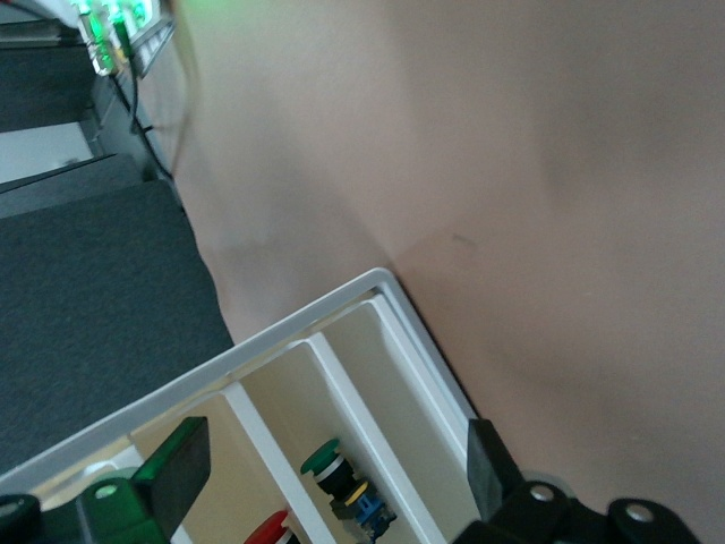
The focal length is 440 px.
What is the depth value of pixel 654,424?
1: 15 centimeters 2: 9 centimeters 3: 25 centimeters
3: 25 centimeters
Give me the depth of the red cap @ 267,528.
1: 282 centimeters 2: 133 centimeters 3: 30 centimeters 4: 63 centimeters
3: 30 centimeters
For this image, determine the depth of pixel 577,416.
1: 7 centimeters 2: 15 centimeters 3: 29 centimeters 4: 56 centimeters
3: 29 centimeters
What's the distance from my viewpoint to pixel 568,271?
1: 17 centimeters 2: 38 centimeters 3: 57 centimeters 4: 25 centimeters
4: 25 centimeters
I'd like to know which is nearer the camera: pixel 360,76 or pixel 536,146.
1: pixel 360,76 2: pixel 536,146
2: pixel 536,146
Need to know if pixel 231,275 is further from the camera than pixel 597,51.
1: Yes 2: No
1: Yes
